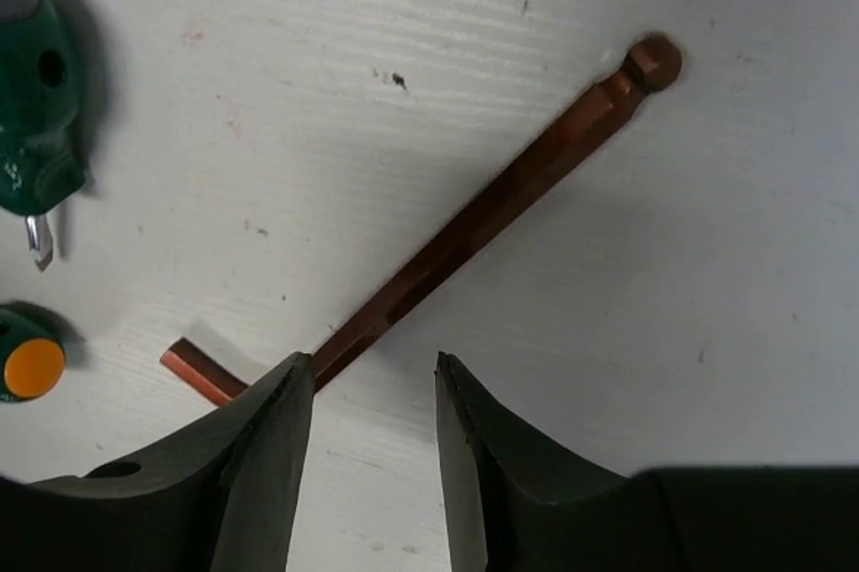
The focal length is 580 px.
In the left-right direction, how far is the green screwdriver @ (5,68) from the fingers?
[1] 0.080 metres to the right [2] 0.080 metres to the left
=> 2
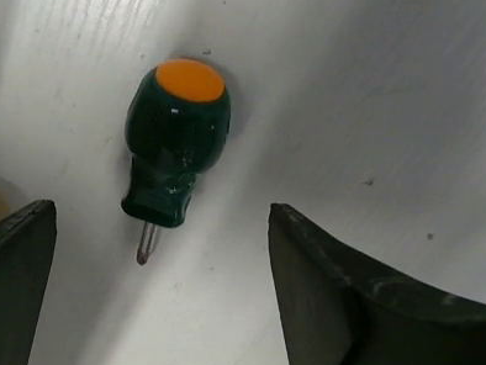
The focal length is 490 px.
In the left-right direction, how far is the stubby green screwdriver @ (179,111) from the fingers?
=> 0.006 metres to the right.
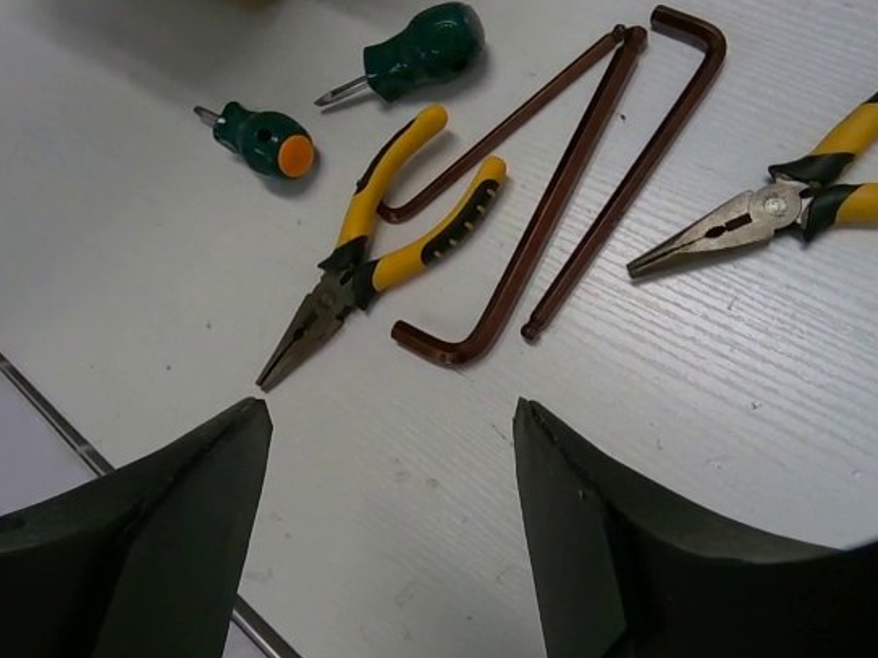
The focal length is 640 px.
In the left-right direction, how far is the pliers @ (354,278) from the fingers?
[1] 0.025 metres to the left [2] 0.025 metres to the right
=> 1
